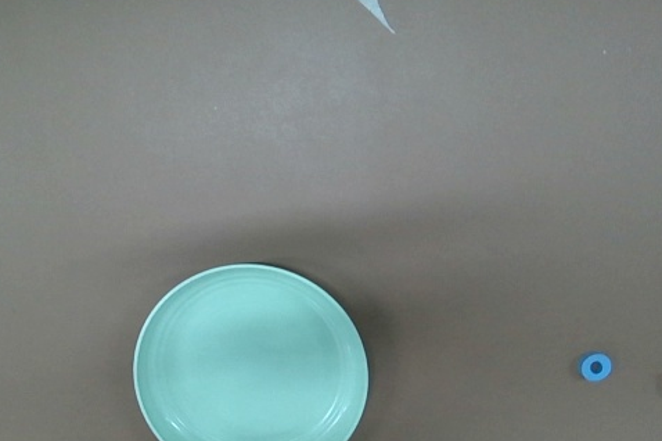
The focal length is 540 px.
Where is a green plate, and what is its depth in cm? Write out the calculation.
Position in the image: (252, 364)
Opposite edges: (135, 373), (367, 373)
Span in pixels = 367 − 135 = 232 px
True span ≈ 19.8 cm
Depth = focal length × true span / span in pixels = 540 × 19.8 / 232 = 46.1 cm
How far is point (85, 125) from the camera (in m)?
0.442
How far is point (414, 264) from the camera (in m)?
0.451
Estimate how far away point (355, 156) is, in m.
0.435
